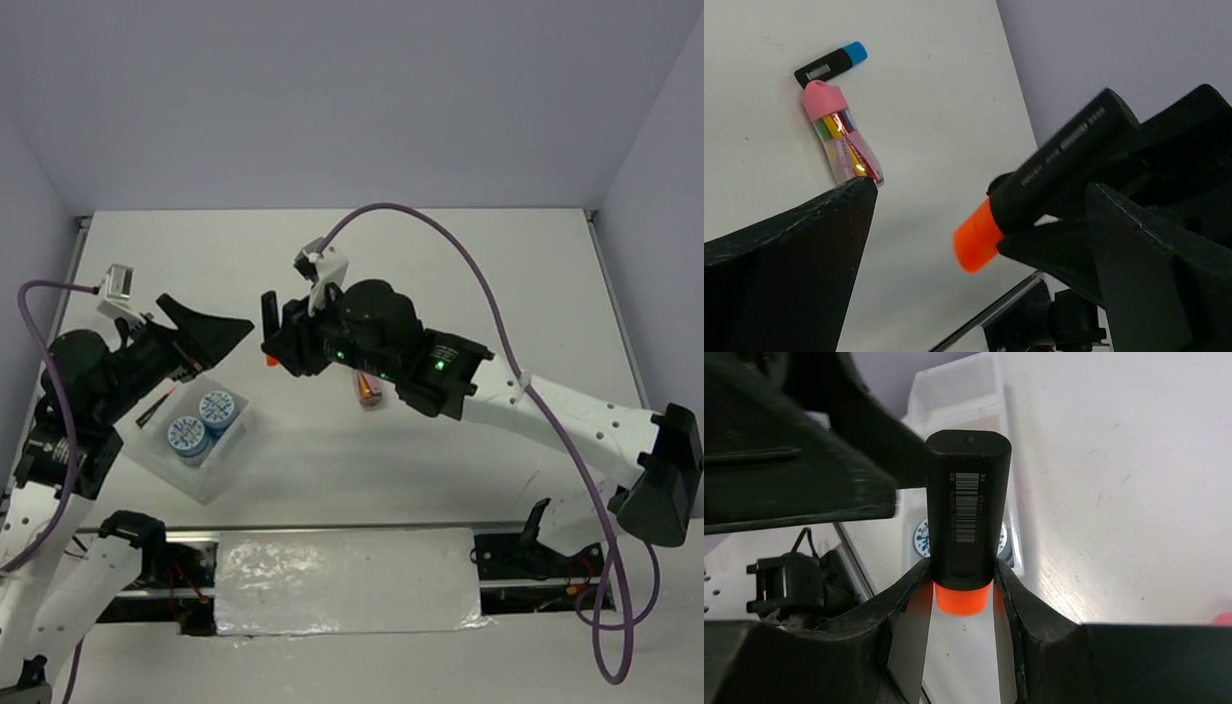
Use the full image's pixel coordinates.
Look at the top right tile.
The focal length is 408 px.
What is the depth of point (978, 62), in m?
0.781
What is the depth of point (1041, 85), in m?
0.925
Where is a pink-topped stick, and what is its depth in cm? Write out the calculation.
Position in the image: (840, 130)
Opposite edges: (822, 143), (857, 128)
Size in the image = √((857 - 822)² + (143 - 128)²) = 38 px
Real size ≈ 3.9 cm
Depth = focal length × real size / size in the image = 408 × 3.9 / 38 = 41.9 cm
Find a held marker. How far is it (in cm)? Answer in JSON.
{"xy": [1061, 165], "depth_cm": 16.3}
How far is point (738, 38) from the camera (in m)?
0.406
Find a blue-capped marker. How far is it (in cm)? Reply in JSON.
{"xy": [834, 64], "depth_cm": 47.8}
